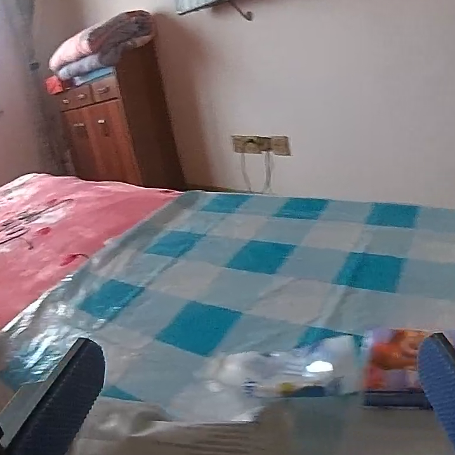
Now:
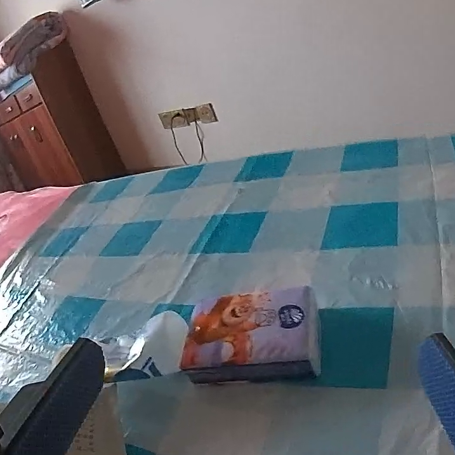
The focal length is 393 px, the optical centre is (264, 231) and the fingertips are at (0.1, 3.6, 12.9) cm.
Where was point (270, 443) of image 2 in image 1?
out of view
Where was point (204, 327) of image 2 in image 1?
[386, 354]
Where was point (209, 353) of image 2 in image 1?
[395, 379]
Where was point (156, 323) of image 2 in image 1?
[341, 346]
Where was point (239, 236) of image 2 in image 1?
[382, 276]
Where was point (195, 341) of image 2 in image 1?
[378, 366]
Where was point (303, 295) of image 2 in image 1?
out of view
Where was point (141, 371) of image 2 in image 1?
[324, 389]
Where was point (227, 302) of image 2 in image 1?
[403, 335]
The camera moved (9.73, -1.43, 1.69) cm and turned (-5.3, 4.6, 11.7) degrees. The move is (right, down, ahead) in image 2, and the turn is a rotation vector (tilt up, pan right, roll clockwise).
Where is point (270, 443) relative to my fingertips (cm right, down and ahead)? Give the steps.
Same point in image 1: out of view, so can't triangulate
Estimated depth ≈ 16.7 cm
Right of the camera ≈ 0.3 cm
Down from the camera ≈ 10.1 cm
From the fingertips = (right, down, depth) - fingertips = (0.3, 10.1, 16.7) - (0.1, 3.6, 12.9) = (0.2, 6.5, 3.8) cm
Between the fingers? no
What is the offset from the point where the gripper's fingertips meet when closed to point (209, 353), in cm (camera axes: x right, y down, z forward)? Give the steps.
Same point in image 1: (395, 379)
Lens distortion: too large to triangulate
Estimated depth ≈ 19.1 cm
Right of the camera ≈ -2.8 cm
Down from the camera ≈ 6.2 cm
From the fingertips = (right, down, depth) - fingertips = (-2.8, 6.2, 19.1) - (0.1, 3.6, 12.9) = (-2.9, 2.6, 6.2) cm
Between the fingers? no
